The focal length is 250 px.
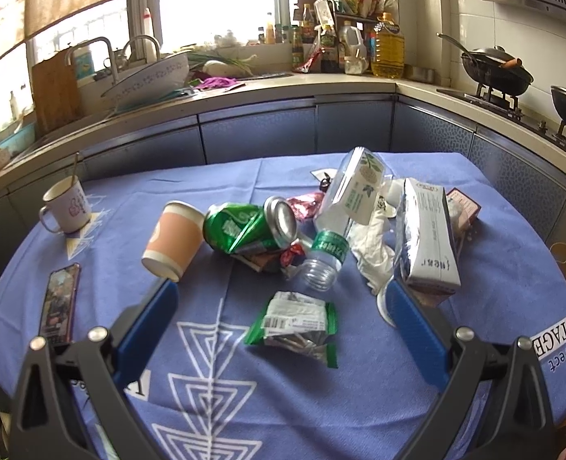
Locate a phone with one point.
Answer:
(58, 302)

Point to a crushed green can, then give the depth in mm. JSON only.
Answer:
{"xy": [250, 227], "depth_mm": 268}

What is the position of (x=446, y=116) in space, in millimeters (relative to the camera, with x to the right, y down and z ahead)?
(554, -370, 652)

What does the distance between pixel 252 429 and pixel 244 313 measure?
0.124 metres

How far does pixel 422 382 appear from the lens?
178 mm

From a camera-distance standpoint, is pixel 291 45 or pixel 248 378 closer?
pixel 248 378

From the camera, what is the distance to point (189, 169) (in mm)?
526

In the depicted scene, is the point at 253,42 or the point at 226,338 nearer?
the point at 226,338

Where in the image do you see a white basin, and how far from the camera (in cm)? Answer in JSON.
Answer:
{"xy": [146, 78], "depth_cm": 55.3}

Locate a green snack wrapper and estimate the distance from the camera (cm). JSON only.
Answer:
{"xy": [295, 325], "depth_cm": 21.9}

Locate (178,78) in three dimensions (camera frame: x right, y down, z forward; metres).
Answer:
(-0.342, -0.490, 0.663)

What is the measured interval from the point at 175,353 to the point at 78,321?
0.158 meters

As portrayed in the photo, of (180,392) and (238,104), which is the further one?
(238,104)

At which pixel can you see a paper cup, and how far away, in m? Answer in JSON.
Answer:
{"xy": [172, 239], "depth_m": 0.270}

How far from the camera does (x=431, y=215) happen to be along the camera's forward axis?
190 mm

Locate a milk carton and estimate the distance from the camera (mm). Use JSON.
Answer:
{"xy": [425, 237], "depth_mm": 174}

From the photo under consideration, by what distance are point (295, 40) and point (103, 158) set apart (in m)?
1.039

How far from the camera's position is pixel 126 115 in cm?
57.4

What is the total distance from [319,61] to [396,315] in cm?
123.4

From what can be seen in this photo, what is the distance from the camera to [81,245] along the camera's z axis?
33.9cm

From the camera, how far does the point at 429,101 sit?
0.682m

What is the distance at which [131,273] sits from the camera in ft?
0.975

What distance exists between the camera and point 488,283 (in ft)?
0.787
